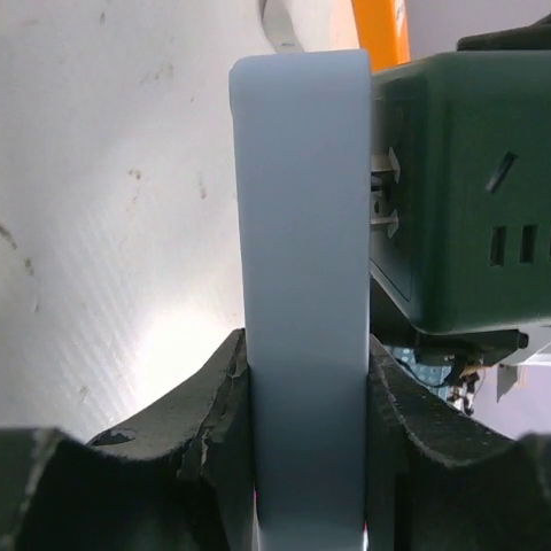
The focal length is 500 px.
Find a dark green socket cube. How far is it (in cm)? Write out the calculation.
Position in the image: (541, 140)
Edge pixels: (539, 52), (539, 324)
Size in the image = 324 - 52 = 272 px
True size ≈ 5.5 cm
Distance = focal length × true size / size in the image = 500 × 5.5 / 272 = 10.1 cm
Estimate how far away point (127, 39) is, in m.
0.161
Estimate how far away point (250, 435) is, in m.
0.107
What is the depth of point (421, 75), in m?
0.092
